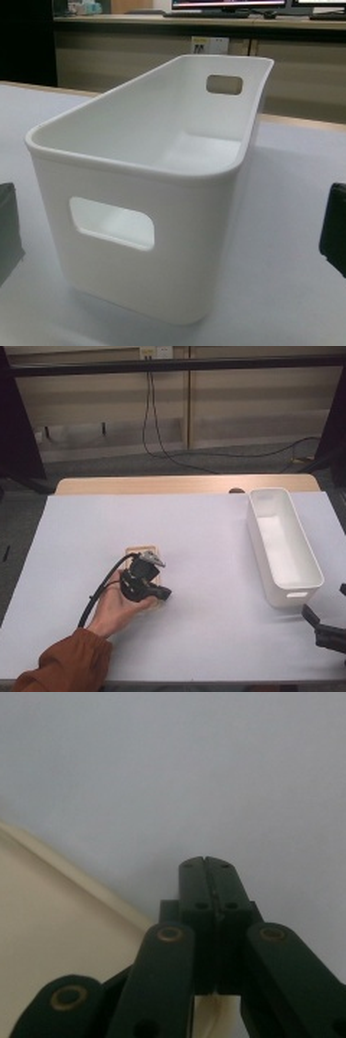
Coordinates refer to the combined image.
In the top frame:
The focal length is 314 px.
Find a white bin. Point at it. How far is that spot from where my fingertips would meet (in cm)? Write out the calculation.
Where the fingertips would meet: at (165, 190), depth ≈ 11.2 cm
White bin: at (153, 209), depth ≈ 12.4 cm
Ahead = object depth − fingertip depth = 12.4 − 11.2 = 1.2 cm
Right of the fingertips ≈ -0.4 cm
Down from the fingertips ≈ 0.8 cm
Distance = √(ahead² + right² + down²) = √(1.2² + (-0.4)² + 0.8²) = 1.5 cm
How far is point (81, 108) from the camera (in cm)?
18.1
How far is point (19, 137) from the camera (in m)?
0.392
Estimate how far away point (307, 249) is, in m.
0.219
